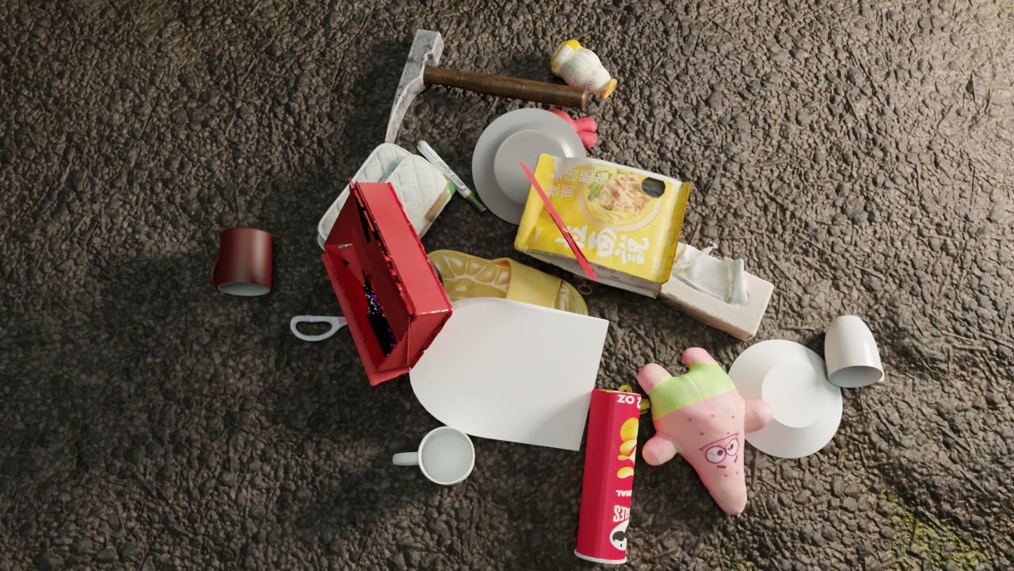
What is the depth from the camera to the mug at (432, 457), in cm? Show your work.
Opposite edges: (392, 457), (475, 456)
True span across the view ≈ 11.2 cm
Span in the image = √((475 - 392)² + (457 - 456)²) = 83 px
Focal length ≈ 730 px
Depth = focal length · true span / span in the image = 730 · 11.2 / 83 = 98.5 cm
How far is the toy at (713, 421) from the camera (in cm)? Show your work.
Opposite edges: (646, 364), (742, 511)
True span across the view ≈ 24.4 cm
Span in the image = √((742 - 646)² + (511 - 364)²) = 176 px
Depth = focal length · true span / span in the image = 730 · 24.4 / 176 = 101.2 cm
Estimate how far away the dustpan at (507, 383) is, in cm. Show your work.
Opposite edges: (409, 371), (589, 408)
True span across the view ≈ 25.7 cm
Span in the image = √((589 - 409)² + (408 - 371)²) = 184 px
Depth = focal length · true span / span in the image = 730 · 25.7 / 184 = 102.0 cm
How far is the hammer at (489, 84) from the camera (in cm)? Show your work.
Opposite edges: (385, 134), (588, 96)
True span across the view ≈ 32.3 cm
Span in the image = √((588 - 385)² + (134 - 96)²) = 207 px
Depth = focal length · true span / span in the image = 730 · 32.3 / 207 = 113.9 cm
